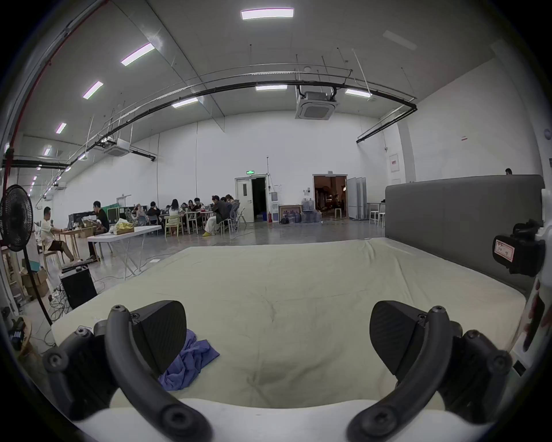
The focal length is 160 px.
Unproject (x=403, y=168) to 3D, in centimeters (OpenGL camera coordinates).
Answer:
(577.2, 239.3, -574.3)

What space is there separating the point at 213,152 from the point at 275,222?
4.347 m

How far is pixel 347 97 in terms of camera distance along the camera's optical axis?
5.213 metres

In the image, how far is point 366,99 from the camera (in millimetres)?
5129

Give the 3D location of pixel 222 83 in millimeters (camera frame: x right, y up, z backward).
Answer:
(-1873, 4768, -4145)

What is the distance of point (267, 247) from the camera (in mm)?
1384

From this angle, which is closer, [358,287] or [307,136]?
[358,287]

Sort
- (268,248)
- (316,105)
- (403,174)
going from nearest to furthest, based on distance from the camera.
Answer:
(268,248)
(316,105)
(403,174)

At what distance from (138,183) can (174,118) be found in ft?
13.423

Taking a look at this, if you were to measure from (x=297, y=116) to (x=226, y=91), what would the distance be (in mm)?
3345

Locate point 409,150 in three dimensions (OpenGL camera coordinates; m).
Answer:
(6.239, 3.333, -5.539)

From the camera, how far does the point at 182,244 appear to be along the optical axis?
11.890 feet

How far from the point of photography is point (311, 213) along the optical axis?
643.2 cm

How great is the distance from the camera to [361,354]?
0.286 m

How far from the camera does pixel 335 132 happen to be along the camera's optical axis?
6.776 m

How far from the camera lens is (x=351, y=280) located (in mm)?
696

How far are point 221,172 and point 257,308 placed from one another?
7328 mm

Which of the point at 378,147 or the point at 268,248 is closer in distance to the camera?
the point at 268,248

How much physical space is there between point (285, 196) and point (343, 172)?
115.06 inches

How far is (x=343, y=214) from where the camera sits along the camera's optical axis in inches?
304.99

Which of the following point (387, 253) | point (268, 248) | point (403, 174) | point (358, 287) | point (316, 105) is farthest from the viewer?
point (403, 174)

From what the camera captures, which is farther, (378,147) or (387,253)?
(378,147)

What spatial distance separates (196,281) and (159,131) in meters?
9.660
